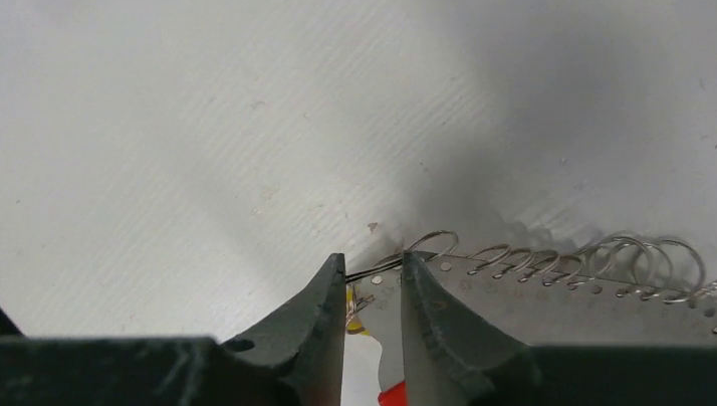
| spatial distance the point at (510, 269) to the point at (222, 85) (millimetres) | 157 |
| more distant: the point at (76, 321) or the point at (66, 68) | point at (76, 321) |
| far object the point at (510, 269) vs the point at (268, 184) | point at (268, 184) |
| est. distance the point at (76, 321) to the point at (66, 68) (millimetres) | 149 |
